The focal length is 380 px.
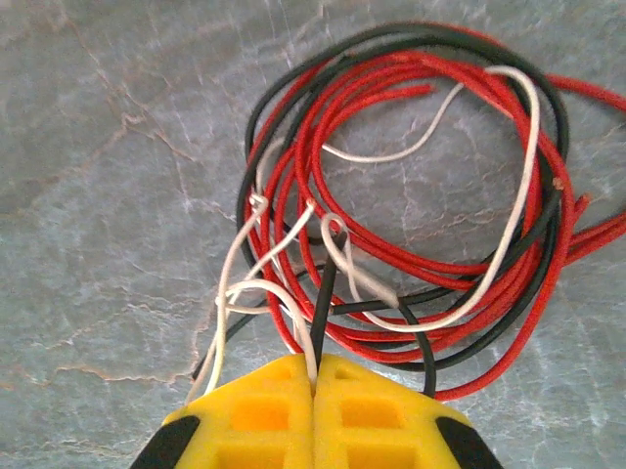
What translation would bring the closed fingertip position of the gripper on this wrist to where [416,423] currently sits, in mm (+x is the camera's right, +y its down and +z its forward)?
(16, -4, -31)

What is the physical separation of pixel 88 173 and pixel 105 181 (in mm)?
12

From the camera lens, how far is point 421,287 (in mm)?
139

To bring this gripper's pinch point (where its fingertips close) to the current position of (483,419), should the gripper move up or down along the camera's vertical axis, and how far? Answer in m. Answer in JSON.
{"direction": "down", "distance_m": 0.032}

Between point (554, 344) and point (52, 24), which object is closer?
point (554, 344)

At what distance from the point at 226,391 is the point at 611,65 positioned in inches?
5.58

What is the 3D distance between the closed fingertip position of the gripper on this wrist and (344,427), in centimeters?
3.2

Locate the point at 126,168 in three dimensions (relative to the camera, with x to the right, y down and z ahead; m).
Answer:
(-0.092, -0.030, 0.183)

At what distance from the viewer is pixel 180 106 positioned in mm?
171

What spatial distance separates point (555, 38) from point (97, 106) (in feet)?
0.64

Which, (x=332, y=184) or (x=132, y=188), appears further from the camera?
(x=132, y=188)

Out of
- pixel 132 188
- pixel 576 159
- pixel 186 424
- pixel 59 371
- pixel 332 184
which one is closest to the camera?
pixel 186 424

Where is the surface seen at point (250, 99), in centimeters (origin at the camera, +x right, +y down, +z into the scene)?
(-2.7, -5.5, 15.9)

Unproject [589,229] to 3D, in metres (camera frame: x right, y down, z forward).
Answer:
(0.086, -0.001, 0.120)

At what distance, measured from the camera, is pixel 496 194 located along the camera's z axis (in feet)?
0.42

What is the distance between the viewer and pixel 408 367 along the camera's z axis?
0.438 feet

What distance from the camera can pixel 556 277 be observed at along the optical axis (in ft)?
0.38

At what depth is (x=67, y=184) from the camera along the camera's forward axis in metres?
0.20

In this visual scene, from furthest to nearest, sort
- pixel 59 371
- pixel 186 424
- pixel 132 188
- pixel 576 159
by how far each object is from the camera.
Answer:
1. pixel 59 371
2. pixel 132 188
3. pixel 576 159
4. pixel 186 424

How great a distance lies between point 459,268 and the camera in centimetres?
12.6

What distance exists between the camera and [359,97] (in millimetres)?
137

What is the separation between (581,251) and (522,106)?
4.9 centimetres

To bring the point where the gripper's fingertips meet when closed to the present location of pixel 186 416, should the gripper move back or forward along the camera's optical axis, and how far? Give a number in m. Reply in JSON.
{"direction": "back", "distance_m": 0.030}

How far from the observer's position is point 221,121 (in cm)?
16.4

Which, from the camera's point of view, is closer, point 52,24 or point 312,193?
point 312,193

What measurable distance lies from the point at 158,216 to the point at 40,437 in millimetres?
154

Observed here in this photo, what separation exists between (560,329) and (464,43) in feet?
0.32
